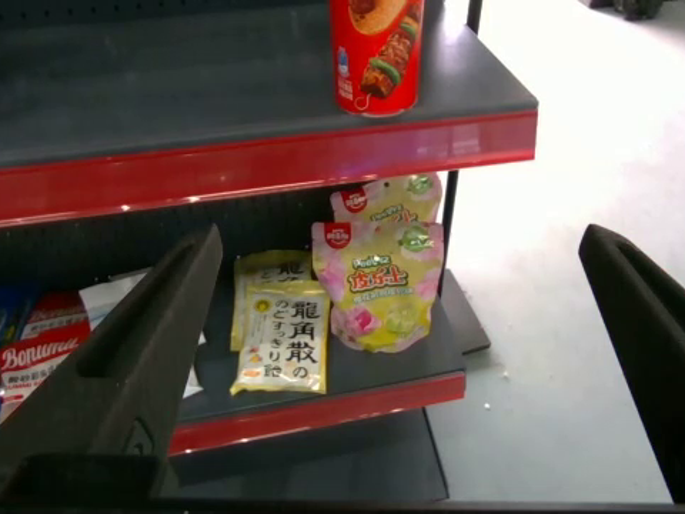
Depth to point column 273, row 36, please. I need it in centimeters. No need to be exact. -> 49 cm
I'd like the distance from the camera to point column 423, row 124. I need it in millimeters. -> 355 mm
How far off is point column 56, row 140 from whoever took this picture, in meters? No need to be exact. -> 0.35 m
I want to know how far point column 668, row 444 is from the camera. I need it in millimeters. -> 83 mm
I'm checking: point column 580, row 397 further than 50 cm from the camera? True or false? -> True
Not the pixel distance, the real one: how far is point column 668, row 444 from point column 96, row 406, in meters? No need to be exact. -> 0.10 m
